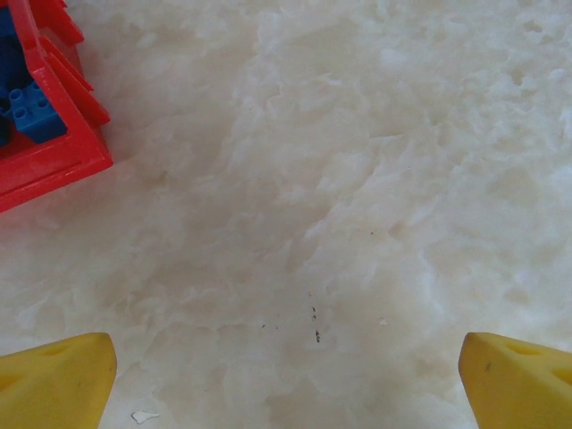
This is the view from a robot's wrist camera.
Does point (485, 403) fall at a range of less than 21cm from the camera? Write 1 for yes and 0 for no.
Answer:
1
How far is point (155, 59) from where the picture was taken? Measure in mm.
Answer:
288mm.
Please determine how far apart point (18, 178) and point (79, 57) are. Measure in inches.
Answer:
5.3in.
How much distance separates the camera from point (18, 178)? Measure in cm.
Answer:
22.1cm.
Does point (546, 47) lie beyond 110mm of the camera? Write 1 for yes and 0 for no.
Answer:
1
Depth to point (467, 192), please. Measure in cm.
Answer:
23.1cm.
